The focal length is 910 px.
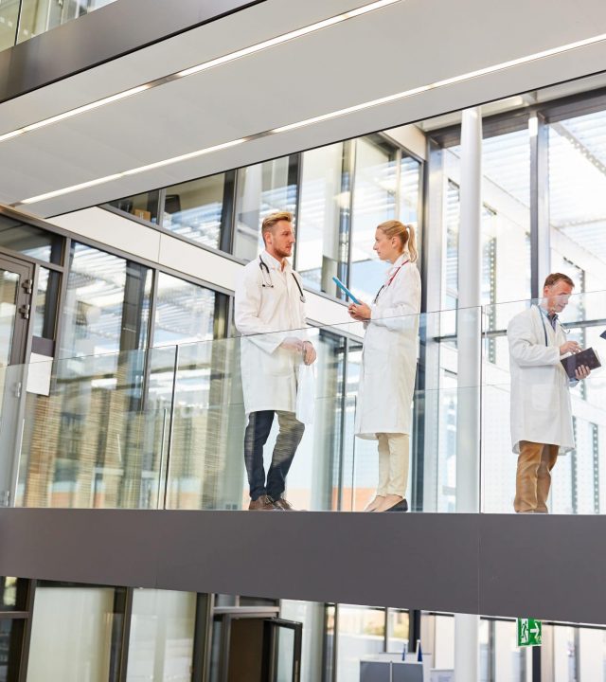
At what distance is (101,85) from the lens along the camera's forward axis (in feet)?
19.8

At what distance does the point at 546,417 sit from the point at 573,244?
894 cm

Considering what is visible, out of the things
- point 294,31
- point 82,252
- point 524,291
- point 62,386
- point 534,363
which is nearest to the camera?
point 534,363

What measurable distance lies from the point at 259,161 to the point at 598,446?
13.0 feet

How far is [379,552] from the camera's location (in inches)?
177

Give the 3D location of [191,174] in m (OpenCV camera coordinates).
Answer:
(-0.92, -1.37, 7.54)

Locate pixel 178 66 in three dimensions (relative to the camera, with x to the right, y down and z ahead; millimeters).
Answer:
(-782, -1722, 5742)

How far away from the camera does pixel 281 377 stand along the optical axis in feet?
16.9

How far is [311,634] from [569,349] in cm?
786

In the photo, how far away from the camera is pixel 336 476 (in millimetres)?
4828

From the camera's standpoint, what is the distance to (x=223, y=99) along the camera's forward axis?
617 centimetres

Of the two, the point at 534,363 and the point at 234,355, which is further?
the point at 234,355

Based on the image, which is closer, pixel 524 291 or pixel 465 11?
pixel 465 11

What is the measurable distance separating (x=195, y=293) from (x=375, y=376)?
18.2 feet

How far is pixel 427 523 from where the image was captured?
14.4 feet

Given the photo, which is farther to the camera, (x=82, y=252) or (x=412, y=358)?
(x=82, y=252)

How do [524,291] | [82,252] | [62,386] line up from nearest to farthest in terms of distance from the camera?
[62,386] < [82,252] < [524,291]

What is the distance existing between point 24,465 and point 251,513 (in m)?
2.24

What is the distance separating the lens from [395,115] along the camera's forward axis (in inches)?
251

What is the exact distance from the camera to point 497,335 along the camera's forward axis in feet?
14.7

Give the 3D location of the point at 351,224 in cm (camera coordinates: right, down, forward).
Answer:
(67, -160, 1259)

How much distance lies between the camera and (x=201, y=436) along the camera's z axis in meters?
5.57

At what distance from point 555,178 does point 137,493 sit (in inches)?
354
